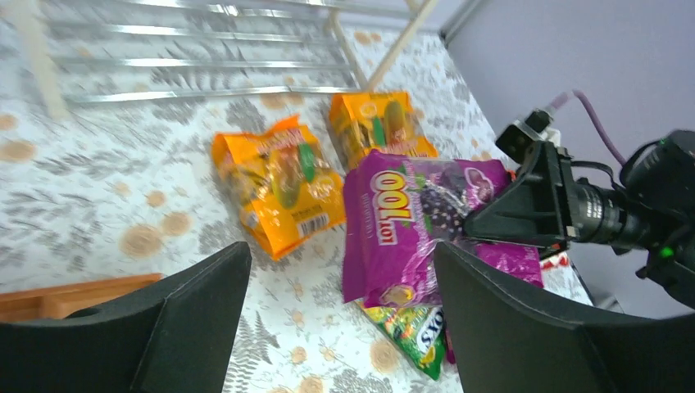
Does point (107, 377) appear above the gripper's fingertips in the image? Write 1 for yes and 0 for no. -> 0
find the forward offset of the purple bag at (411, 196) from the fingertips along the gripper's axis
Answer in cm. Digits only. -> 11.5
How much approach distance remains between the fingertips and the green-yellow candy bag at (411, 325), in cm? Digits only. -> 9.1
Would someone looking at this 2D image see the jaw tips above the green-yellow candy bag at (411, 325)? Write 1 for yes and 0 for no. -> 1
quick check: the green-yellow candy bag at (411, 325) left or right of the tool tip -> right
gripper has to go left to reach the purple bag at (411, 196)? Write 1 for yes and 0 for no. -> 0
